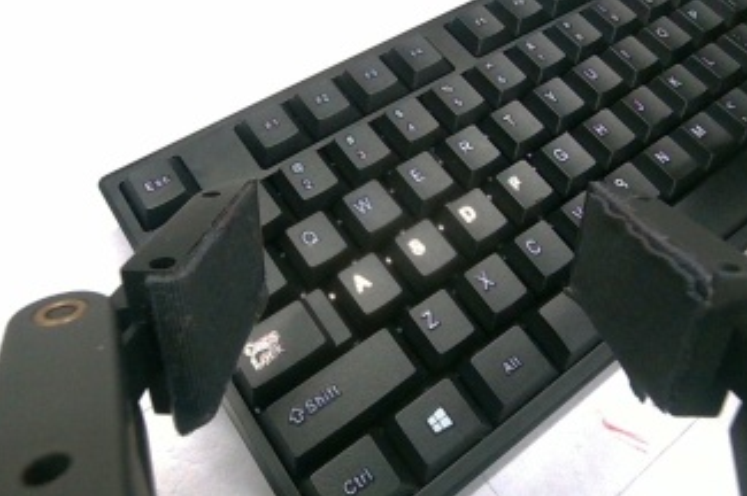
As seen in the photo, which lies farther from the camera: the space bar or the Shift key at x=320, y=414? the space bar
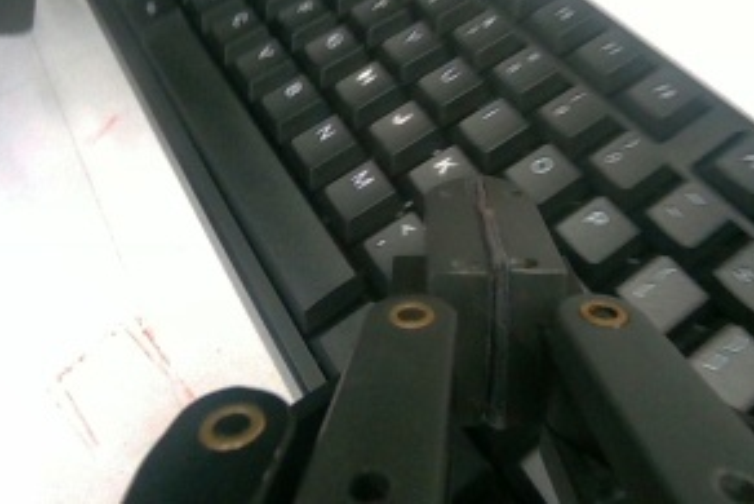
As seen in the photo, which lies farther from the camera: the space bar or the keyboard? the keyboard
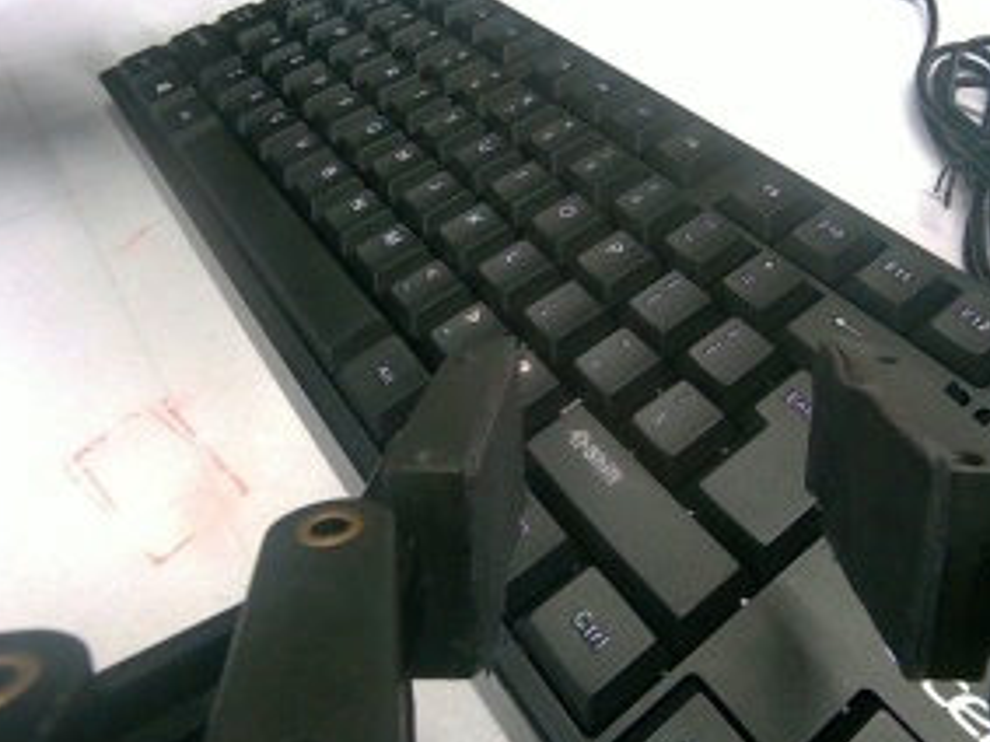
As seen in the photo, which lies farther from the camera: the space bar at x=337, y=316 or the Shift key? the space bar
